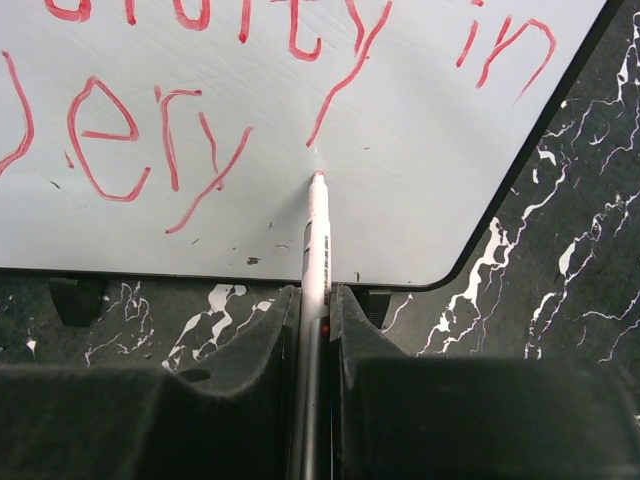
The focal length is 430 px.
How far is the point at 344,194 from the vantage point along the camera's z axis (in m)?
0.199

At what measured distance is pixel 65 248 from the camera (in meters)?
0.212

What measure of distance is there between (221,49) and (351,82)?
48 mm

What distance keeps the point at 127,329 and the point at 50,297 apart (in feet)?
0.145

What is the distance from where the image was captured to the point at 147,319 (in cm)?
24.8

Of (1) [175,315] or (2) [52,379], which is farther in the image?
(1) [175,315]

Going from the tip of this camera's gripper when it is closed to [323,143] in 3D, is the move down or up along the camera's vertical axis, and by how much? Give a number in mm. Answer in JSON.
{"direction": "up", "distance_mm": 59}

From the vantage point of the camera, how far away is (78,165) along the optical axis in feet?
0.596

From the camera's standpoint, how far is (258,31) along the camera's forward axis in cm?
14.9

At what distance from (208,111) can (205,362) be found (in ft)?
0.369

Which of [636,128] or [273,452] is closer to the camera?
[273,452]

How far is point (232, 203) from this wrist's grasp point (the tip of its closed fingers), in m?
0.073

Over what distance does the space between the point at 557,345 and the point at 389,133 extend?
0.212 meters

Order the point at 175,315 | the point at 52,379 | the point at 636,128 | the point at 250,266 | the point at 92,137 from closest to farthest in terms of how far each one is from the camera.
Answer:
the point at 52,379 < the point at 92,137 < the point at 250,266 < the point at 175,315 < the point at 636,128

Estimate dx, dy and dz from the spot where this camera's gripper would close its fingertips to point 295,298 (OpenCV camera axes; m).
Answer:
(-0.006, -0.001, -0.017)

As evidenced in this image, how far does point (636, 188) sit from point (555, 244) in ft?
0.301

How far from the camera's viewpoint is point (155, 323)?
24.8cm

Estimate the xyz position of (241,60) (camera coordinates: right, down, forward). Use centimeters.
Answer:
(-2.8, -6.4, 15.6)

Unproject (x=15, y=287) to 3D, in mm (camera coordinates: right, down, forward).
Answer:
(-165, 26, 239)

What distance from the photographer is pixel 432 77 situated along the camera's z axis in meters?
0.162

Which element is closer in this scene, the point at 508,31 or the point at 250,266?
the point at 508,31

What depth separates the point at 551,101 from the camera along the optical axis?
0.563 feet

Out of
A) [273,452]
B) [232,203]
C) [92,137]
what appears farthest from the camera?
[232,203]

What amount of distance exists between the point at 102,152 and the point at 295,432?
13.9 centimetres

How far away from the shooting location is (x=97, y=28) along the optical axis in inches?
5.80

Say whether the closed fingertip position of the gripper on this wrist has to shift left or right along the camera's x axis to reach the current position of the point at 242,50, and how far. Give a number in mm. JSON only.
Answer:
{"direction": "left", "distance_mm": 26}

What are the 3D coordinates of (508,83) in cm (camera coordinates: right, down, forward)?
(7.3, -6.1, 16.5)
